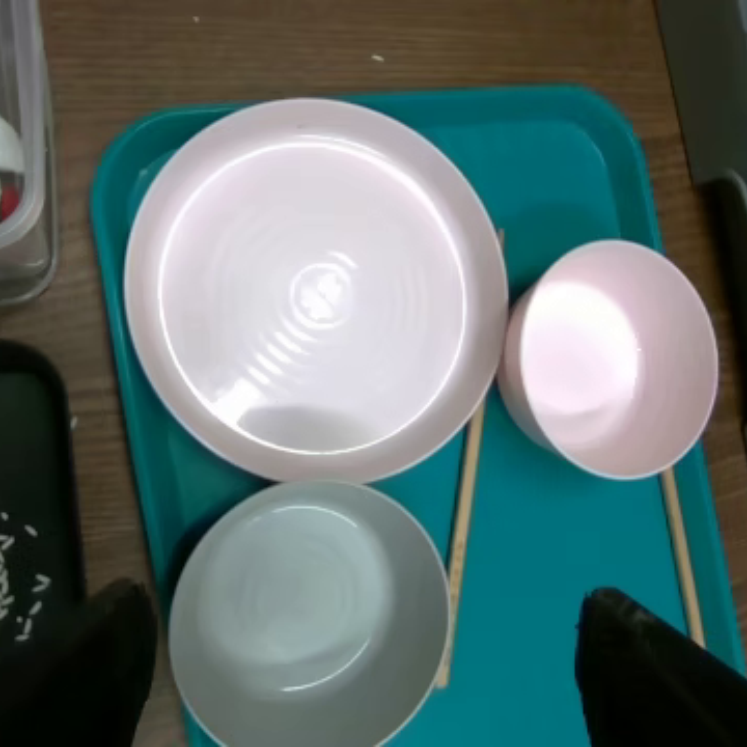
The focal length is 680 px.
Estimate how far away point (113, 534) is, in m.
0.30
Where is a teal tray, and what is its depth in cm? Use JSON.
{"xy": [567, 536], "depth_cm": 37.2}
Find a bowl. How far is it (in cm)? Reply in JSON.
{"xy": [609, 362], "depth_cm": 37.9}
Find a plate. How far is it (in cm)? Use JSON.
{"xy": [314, 272], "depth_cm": 33.8}
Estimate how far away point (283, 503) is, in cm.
30.8
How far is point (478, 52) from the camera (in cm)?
38.1
